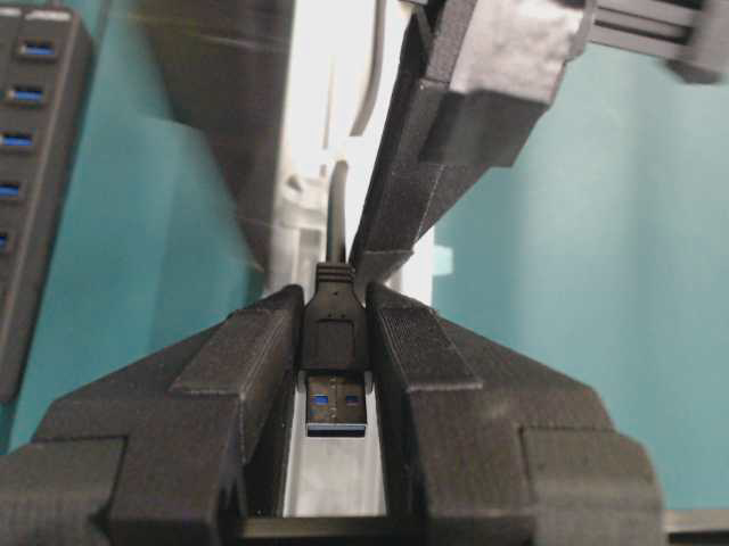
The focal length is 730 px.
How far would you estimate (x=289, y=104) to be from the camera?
28.7cm

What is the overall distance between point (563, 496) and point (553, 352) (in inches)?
8.52

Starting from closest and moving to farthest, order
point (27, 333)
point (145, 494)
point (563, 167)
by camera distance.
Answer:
1. point (145, 494)
2. point (27, 333)
3. point (563, 167)

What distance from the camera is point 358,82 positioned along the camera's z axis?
0.964ft

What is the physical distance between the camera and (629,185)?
0.302 meters

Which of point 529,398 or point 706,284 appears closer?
point 529,398

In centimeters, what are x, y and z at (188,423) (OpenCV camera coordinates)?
(-1.8, 1.7, 8.0)

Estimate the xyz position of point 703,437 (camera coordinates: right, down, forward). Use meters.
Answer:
(0.131, 0.063, 0.268)

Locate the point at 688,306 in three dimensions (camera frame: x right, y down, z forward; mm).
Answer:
(133, 15, 285)

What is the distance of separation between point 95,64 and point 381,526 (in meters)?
0.288

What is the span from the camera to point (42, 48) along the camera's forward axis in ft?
0.977

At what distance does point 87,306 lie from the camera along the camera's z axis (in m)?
0.276

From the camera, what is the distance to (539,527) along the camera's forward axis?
6.7 centimetres

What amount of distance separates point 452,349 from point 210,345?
3.5 centimetres

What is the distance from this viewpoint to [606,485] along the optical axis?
0.228 ft

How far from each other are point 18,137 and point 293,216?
11.6cm

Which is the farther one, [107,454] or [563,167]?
[563,167]

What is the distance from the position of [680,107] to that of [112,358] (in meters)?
0.259

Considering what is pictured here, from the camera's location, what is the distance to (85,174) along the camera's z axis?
29.5 centimetres

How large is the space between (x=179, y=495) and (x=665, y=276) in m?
0.262

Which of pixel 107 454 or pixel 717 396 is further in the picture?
pixel 717 396

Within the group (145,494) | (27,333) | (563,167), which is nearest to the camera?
(145,494)

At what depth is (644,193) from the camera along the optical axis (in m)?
0.301
